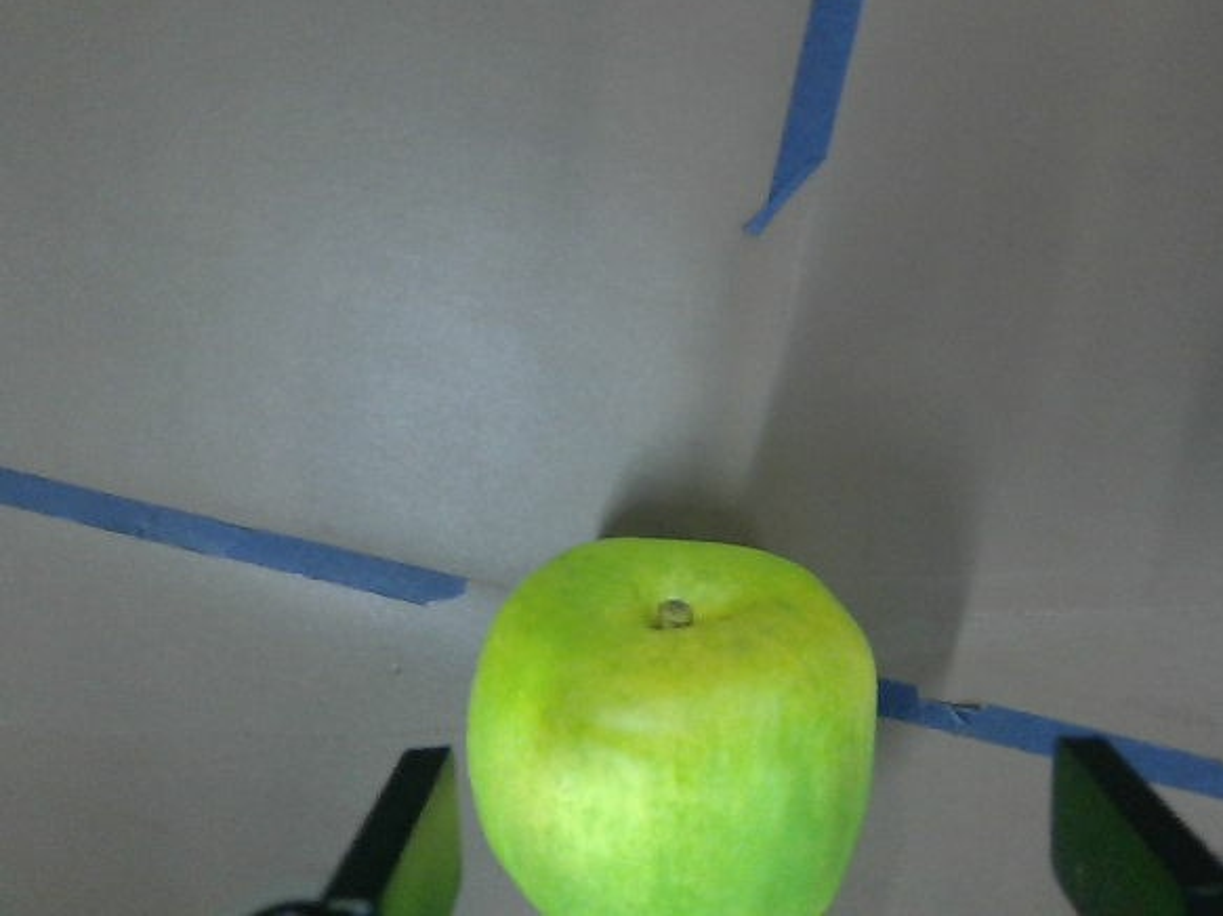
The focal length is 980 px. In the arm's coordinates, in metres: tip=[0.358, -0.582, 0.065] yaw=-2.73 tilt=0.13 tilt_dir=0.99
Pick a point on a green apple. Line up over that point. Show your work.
Green apple: pixel (673, 727)
Where the gripper would land: (750, 757)
Offset right in the image ≈ -0.013 m
Offset up in the image ≈ 0.006 m
Image right, in the arm's axes = (cos(yaw), sin(yaw)) = (cos(-2.73), sin(-2.73)) = (-0.916, -0.400)
Image up, in the arm's axes = (-sin(yaw), cos(yaw)) = (0.400, -0.916)
Move = offset right * image right + offset up * image up = -0.013 * (-0.916, -0.400) + 0.006 * (0.400, -0.916) = (0.014, 0.000) m
New position = tip + move = (0.358, -0.582) + (0.014, 0.000) = (0.372, -0.582) m
Distance to move = sqrt(0.014^2 + 0.000^2) = 0.014 m
Lined up already (within 0.02 m)? 0.014 < 0.02, so yes
